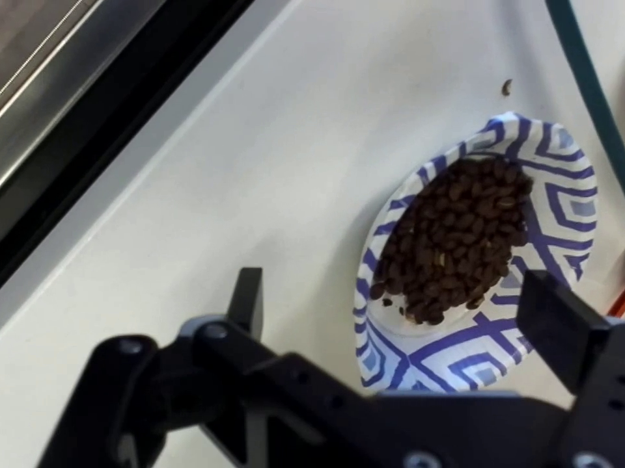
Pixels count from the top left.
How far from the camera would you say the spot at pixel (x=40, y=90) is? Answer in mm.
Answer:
188 millimeters
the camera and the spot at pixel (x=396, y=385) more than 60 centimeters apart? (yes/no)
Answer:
no
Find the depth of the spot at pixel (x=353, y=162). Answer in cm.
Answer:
21.0 centimeters
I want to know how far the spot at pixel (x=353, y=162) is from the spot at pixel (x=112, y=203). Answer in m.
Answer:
0.100 meters
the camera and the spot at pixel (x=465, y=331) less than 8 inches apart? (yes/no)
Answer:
no
